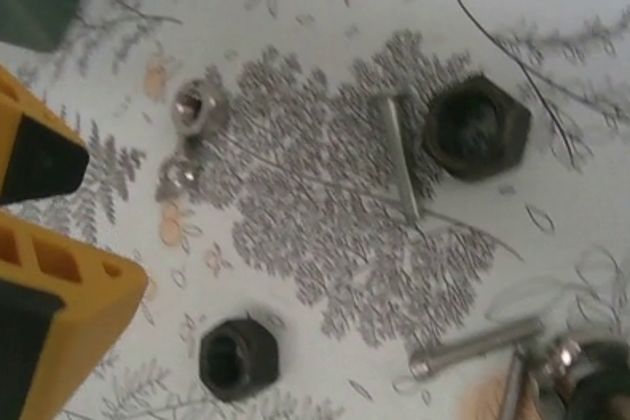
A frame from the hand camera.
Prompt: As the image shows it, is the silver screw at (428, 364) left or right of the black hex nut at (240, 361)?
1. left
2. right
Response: 2.

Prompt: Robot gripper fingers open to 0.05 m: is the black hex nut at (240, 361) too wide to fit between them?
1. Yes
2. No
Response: 2.

